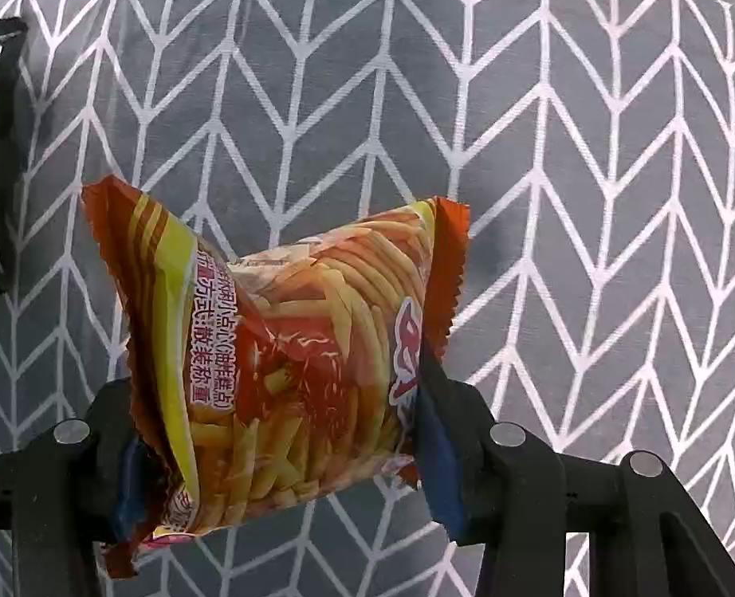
<question>Determine whether the surface at (x=339, y=375) or the surface at (x=29, y=37) is closer to the camera.</question>
<answer>The surface at (x=339, y=375).</answer>
<question>Checking: how far is the surface at (x=120, y=340) from my camera right now, in centimetres? Round it.</question>
<answer>16 cm.</answer>
<question>Looking at this photo, what's the depth of the surface at (x=485, y=48), in centimetres? Round it.</question>
<answer>14 cm.</answer>
